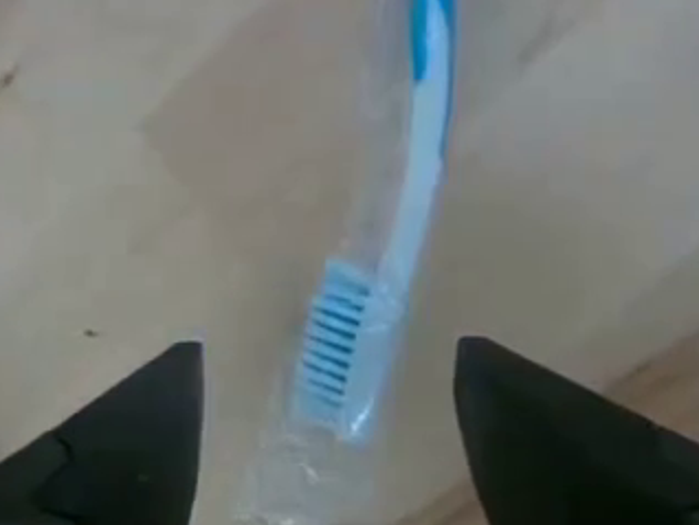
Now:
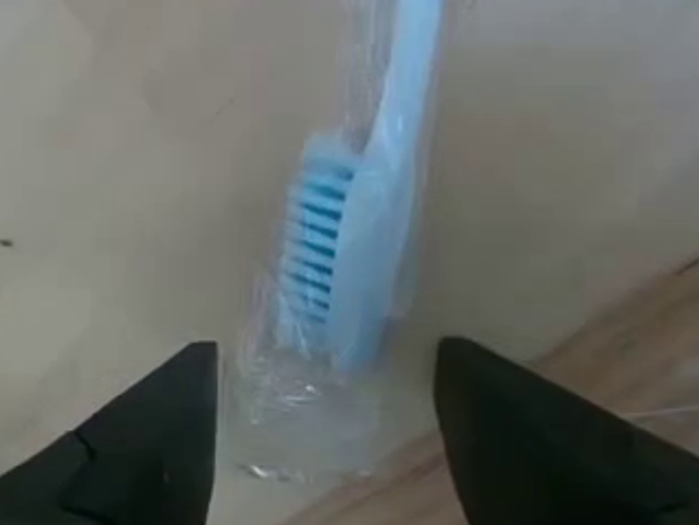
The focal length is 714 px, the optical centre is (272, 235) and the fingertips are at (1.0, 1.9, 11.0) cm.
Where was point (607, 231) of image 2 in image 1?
[571, 344]
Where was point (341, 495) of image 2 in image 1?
out of view
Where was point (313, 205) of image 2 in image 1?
[333, 312]
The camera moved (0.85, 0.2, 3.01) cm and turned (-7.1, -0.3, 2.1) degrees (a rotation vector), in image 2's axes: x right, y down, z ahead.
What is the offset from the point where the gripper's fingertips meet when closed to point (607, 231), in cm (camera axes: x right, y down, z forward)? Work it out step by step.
In image 1: (571, 344)
Lens distortion: small
Corrected for the turn = (571, 344) rotated by (7.1, 0.3, -2.1) degrees = (574, 244)
Disparity in x = 574 - 607 = -33 px
Pixels from centre = 574 - 272 = 302 px
Depth = (focal length * move right - pixels from centre * move ahead) / disparity = (714 * 0.85 - 302 * 3.01) / (-33) = (606.9 - 909.02) / (-33) = -302.12 / (-33) = 9.2 cm
Right of the camera = (x - centre x) * depth / focal length = (607 - 272) * 9.2 / 714 = 4.3 cm
Down from the camera = (y - centre y) * depth / focal length = (231 - 235) * 9.2 / 714 = -0.1 cm
Offset = (right, down, depth) - fingertips = (4.3, -0.1, 9.2) - (1.0, 1.9, 11.0) = (3.3, -2.0, -1.8) cm
Between the fingers? no
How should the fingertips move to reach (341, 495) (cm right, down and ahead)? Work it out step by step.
In image 1: out of view, so can't triangulate
Depth by eye ≈ 11.5 cm
Right of the camera = (x - centre x) * depth / focal length = (341 - 272) * 11.5 / 714 = 1.1 cm
Down from the camera = (y - centre y) * depth / focal length = (495 - 235) * 11.5 / 714 = 4.2 cm
Offset = (right, down, depth) - fingertips = (1.1, 4.2, 11.5) - (1.0, 1.9, 11.0) = (0.1, 2.3, 0.5) cm
Between the fingers? no
